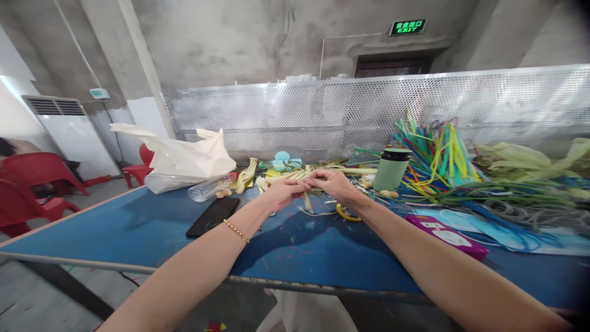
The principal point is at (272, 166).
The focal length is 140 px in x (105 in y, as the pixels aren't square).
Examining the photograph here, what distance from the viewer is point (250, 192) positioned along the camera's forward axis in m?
0.508

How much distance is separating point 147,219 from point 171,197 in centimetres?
13.4

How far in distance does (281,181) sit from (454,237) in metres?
0.335

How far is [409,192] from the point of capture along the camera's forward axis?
481 millimetres

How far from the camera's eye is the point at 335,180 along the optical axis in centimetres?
29.0

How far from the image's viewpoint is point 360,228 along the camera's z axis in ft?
1.031

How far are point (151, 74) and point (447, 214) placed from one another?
307.1cm

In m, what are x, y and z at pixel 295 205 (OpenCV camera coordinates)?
(0.066, 0.148, 0.415)

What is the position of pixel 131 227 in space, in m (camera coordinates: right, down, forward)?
(-0.331, 0.189, 0.336)

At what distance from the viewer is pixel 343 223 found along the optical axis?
33.3 cm

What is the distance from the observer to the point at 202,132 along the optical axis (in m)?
0.402

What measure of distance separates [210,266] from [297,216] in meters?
0.219

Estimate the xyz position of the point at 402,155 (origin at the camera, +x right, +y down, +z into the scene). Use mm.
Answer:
(380, -45, 420)

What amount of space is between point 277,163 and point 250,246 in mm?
477

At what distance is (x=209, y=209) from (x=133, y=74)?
2673mm

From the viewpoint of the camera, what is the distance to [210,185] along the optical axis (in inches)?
20.18

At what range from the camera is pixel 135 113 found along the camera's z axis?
2204 mm

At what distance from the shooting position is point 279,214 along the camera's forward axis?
37.4 centimetres
